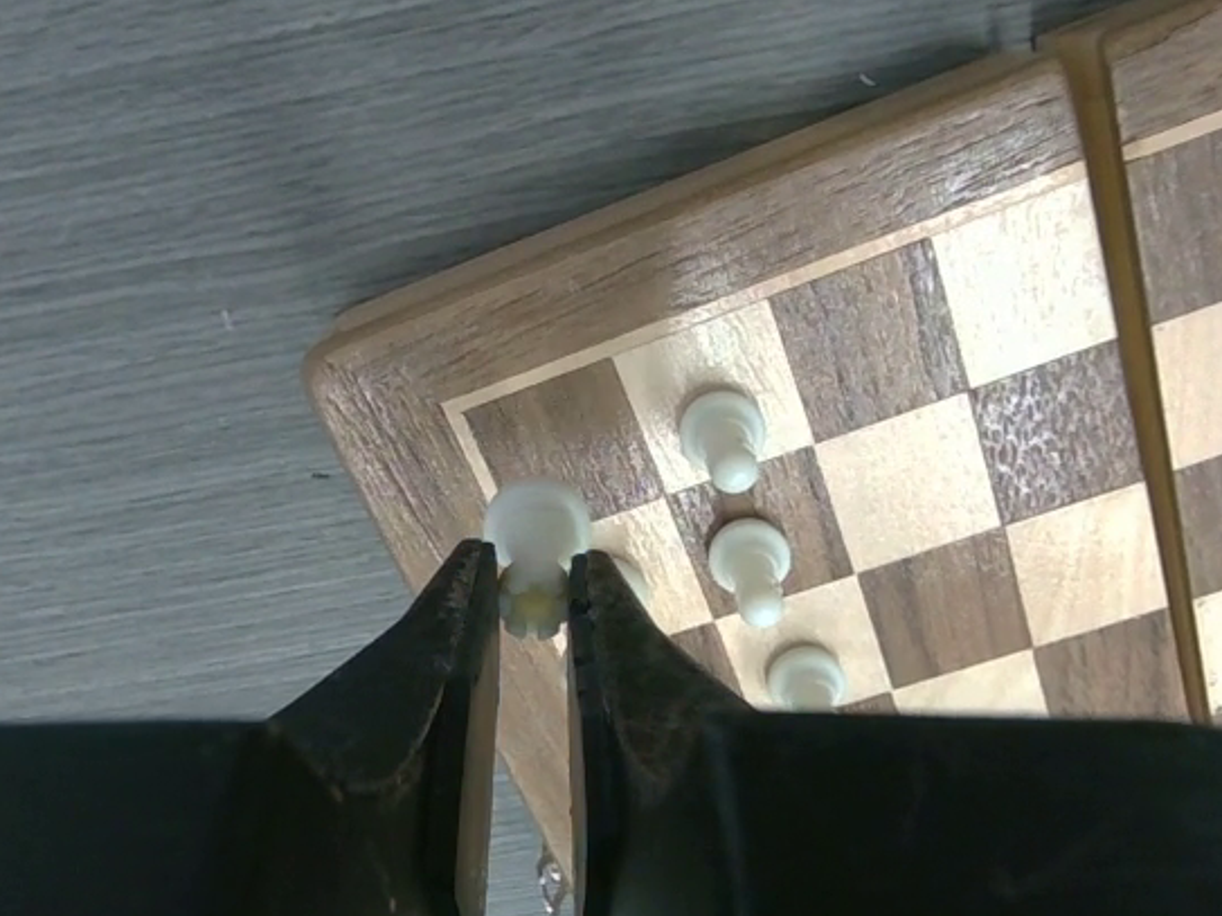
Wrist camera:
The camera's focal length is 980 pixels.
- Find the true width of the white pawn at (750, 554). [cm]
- ~1.4 cm
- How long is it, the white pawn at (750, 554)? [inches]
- ~0.8 in
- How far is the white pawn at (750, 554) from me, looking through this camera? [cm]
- ~18.8 cm
